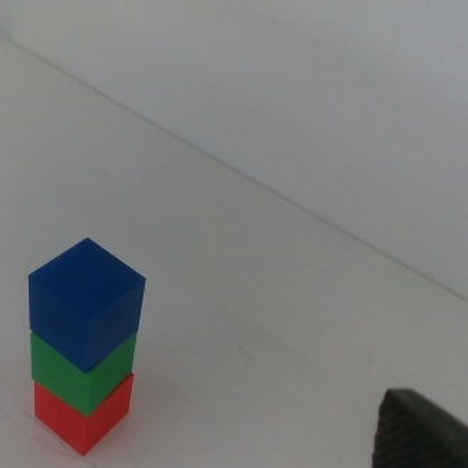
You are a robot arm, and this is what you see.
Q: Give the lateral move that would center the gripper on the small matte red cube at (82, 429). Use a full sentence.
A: Relative to the jaws, the side-to-side position of the small matte red cube at (82, 429) is 5.4 centimetres left.
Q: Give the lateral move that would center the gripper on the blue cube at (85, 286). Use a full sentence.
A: Relative to the jaws, the side-to-side position of the blue cube at (85, 286) is 4.4 centimetres left.
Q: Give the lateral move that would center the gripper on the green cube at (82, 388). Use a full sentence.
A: Relative to the jaws, the side-to-side position of the green cube at (82, 388) is 5.0 centimetres left.
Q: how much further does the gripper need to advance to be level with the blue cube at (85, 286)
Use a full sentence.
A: The gripper's remaining advance to be level with the blue cube at (85, 286) is 24.9 centimetres.
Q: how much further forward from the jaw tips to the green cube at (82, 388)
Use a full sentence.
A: The gripper's remaining advance to be level with the green cube at (82, 388) is 26.1 centimetres.
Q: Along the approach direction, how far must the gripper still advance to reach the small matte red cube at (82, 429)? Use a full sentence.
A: Along where the gripper points, the separation between its tips and the small matte red cube at (82, 429) is 28.3 centimetres.
